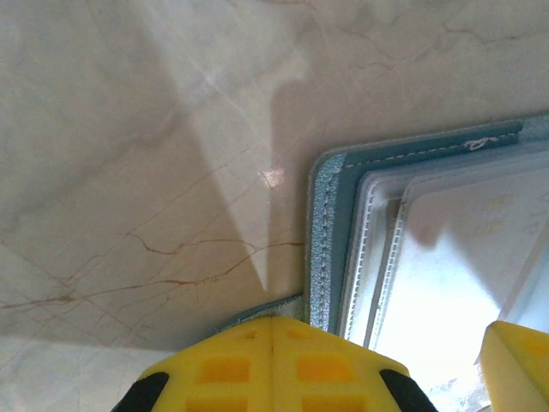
Operator: Compute the depth of the surface at (250, 294) in camera coordinates.
Robot: 0.085 meters
Operator: distance the surface at (153, 186) and the surface at (283, 279)
Robot: 0.041 meters
Operator: Estimate how far the surface at (71, 297) lies from the surface at (250, 294) in the physical scene.
Robot: 0.039 meters
Operator: What depth would a depth sensor at the camera report for the surface at (153, 186)?
Robot: 0.062 meters
Operator: the surface at (283, 279) further than 0.1 meters from cam
Answer yes or no.
Robot: no
Operator: Depth of the surface at (473, 309) from the viewer?
Robot: 0.104 meters
